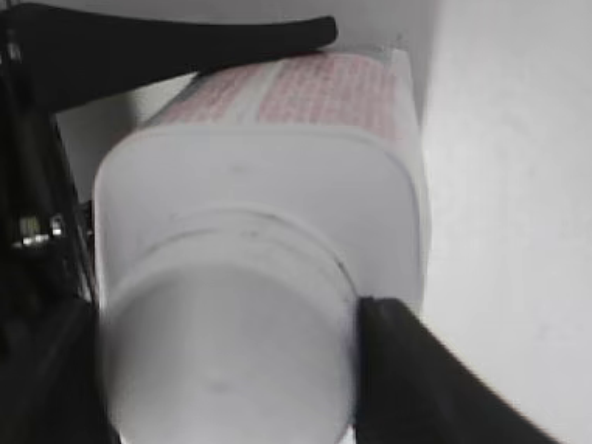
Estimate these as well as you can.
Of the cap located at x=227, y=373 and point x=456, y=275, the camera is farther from point x=456, y=275.
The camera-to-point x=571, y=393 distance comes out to 246 mm.
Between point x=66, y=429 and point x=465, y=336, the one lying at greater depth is point x=465, y=336.
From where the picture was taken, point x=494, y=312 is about 238 mm away.
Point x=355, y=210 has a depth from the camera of 119 mm.
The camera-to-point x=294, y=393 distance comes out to 107 mm.
